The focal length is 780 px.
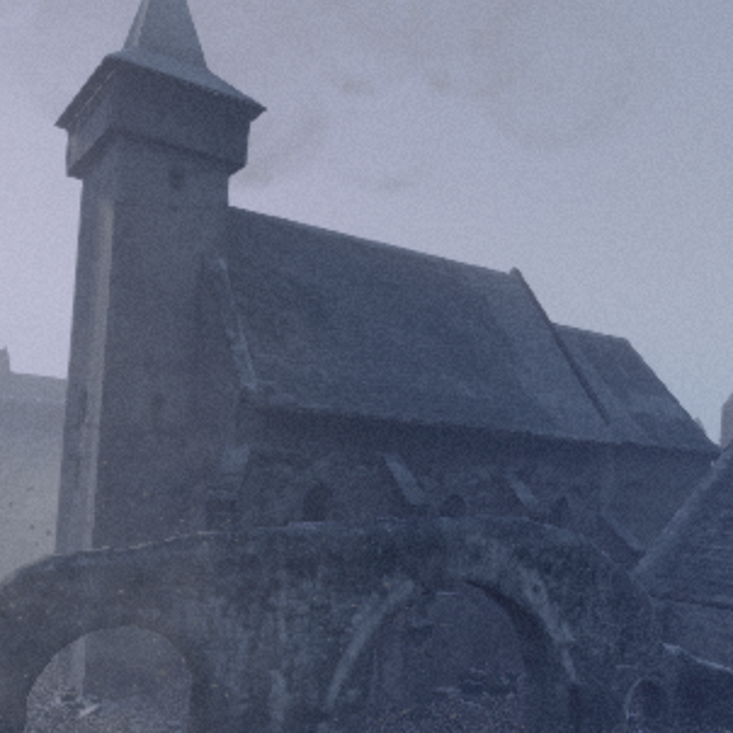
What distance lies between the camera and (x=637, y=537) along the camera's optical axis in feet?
86.5

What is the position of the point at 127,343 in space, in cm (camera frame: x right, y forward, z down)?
(-594, 1874, -53)

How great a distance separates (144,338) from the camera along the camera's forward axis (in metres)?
19.0

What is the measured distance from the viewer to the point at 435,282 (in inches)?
1031

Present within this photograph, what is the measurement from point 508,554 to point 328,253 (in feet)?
37.5

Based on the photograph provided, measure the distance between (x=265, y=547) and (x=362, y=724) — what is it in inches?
155

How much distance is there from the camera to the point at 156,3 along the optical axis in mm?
21601

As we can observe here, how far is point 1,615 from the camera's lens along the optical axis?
11.0 m

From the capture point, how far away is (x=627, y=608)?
58.4 ft

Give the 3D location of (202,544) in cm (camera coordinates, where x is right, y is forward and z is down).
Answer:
(-283, 1285, 306)

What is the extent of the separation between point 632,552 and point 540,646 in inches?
318

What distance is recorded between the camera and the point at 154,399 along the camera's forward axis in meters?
19.0

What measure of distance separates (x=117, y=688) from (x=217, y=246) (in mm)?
11393

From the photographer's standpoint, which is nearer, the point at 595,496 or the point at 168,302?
the point at 168,302

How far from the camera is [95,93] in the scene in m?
20.2

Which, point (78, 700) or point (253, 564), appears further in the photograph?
point (78, 700)

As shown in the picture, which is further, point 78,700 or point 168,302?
point 168,302

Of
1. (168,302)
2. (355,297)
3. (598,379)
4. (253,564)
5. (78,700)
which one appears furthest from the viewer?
(598,379)

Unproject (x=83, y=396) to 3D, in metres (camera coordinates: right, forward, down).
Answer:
(-7.36, 19.48, 0.81)

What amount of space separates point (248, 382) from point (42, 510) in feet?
76.8

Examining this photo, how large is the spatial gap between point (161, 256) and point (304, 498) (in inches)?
281

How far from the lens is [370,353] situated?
2147cm

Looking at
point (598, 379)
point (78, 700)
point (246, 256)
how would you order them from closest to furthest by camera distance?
point (78, 700) → point (246, 256) → point (598, 379)
